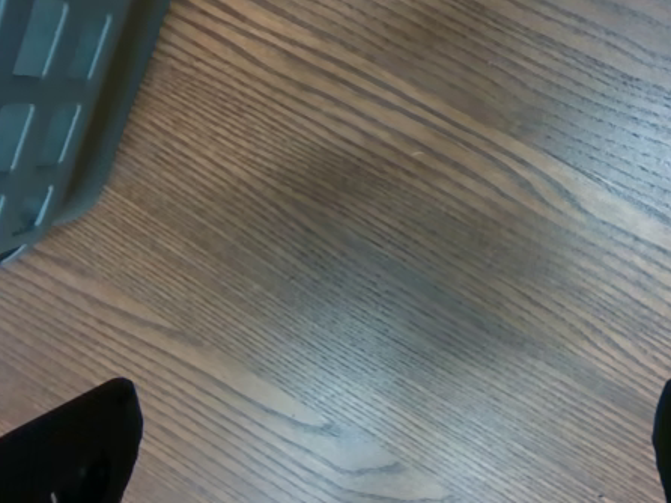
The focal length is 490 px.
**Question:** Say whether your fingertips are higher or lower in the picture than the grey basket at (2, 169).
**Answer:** Lower

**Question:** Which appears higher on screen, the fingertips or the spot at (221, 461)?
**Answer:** The fingertips

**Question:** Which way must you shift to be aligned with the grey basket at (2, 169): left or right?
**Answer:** Left

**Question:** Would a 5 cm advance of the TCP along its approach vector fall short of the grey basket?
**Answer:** Yes

